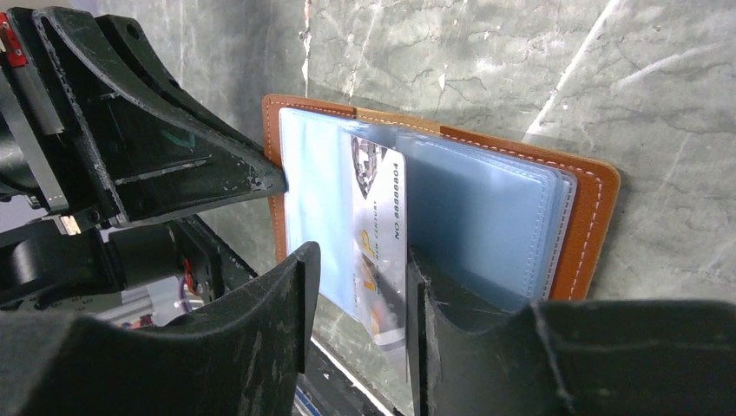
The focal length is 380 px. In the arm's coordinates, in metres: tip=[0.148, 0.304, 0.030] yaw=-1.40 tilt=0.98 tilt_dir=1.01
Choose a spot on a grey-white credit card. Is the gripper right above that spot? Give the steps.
Grey-white credit card: at (377, 162)
Going straight down, the gripper lands at: (367, 251)
Gap right in the picture ≈ 0.009 m
Gap up in the picture ≈ 0.037 m
Picture right, in the arm's axes = (cos(yaw), sin(yaw)) = (cos(-1.40), sin(-1.40)) = (0.170, -0.985)
Picture up, in the arm's axes = (-sin(yaw), cos(yaw)) = (0.985, 0.170)
Move = gap right × picture right + gap up × picture up = 0.009 × (0.170, -0.985) + 0.037 × (0.985, 0.170) = (0.038, -0.003) m
New position = tip + move = (0.148, 0.304) + (0.038, -0.003) = (0.186, 0.301) m
Distance to move = √(0.038² + (-0.003)²) = 0.038 m
Lined up (within 0.02 m)? 0.038 ≥ 0.02, so no
